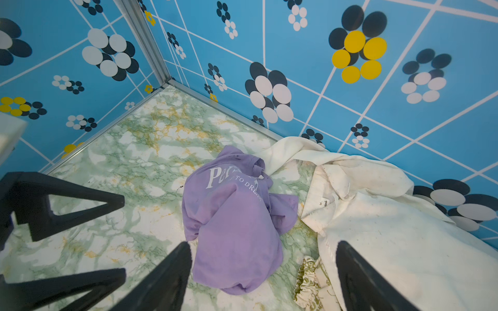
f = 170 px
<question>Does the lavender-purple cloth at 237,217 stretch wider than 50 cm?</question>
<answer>No</answer>
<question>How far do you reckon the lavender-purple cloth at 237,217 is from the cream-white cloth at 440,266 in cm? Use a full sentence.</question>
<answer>Going straight from the lavender-purple cloth at 237,217 to the cream-white cloth at 440,266 covers 32.8 cm.</answer>
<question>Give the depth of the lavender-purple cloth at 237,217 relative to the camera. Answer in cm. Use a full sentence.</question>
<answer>The distance from the camera to the lavender-purple cloth at 237,217 comes out to 28.7 cm.</answer>
